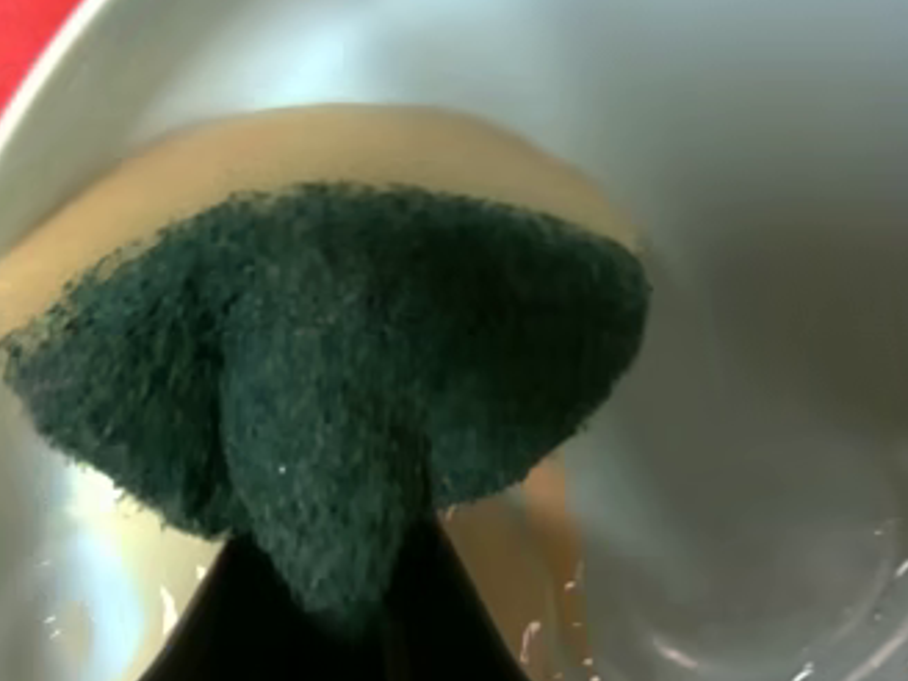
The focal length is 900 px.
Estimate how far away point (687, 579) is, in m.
0.104
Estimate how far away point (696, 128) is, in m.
0.094
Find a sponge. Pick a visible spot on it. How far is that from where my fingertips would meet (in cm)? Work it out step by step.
Where the fingertips would meet: at (335, 533), depth ≈ 9.5 cm
Sponge: at (333, 333), depth ≈ 7.5 cm
Forward = object depth - fingertip depth = 7.5 - 9.5 = -2.0 cm
Right of the fingertips ≈ 0.0 cm
Down from the fingertips ≈ -2.4 cm
Straight-line distance = sqrt(forward^2 + right^2 + down^2) = sqrt((-2.0)^2 + 0.0^2 + (-2.4)^2) = 3.1 cm
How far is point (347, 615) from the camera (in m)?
0.077
